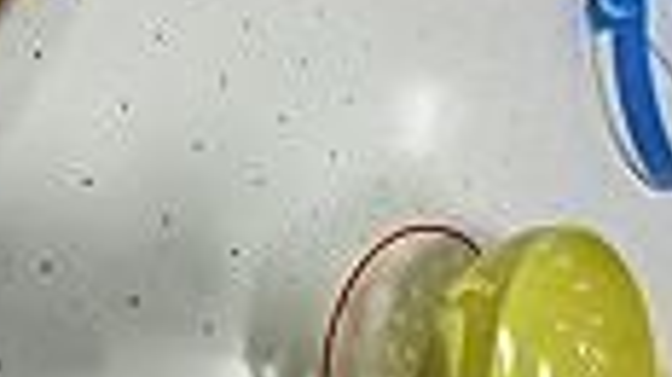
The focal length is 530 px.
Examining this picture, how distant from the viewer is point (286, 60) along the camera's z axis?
19.3 centimetres

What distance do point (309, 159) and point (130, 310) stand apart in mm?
83

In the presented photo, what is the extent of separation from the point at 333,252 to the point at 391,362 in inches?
2.05

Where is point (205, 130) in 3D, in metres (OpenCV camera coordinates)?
(-0.042, -0.019, 0.168)

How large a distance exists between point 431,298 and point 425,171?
5.6 centimetres

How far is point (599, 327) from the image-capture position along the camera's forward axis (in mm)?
238

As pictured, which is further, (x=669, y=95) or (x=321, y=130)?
(x=669, y=95)

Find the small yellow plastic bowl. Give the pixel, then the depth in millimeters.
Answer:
(559, 345), 242 millimeters

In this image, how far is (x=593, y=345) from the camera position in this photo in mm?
240

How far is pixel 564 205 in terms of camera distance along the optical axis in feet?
1.01

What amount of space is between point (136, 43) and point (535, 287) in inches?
7.37

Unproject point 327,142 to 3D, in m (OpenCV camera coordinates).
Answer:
(-0.004, -0.018, 0.201)

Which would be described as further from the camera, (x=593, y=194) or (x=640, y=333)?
(x=593, y=194)

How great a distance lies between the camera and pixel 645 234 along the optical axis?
1.223 feet

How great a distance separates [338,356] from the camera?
0.635 feet

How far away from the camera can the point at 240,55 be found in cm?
18.1

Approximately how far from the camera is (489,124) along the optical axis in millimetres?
270

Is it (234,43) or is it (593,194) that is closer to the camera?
(234,43)
